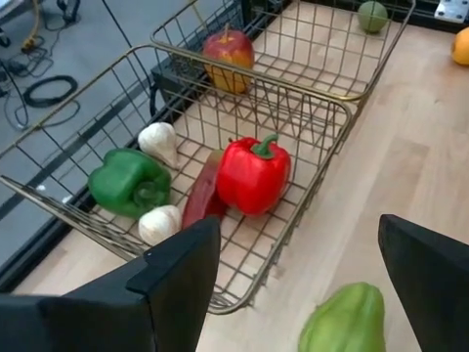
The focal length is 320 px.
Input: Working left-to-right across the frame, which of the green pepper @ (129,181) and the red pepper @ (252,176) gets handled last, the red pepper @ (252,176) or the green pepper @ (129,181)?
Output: the red pepper
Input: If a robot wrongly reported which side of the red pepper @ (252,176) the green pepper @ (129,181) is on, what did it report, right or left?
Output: right
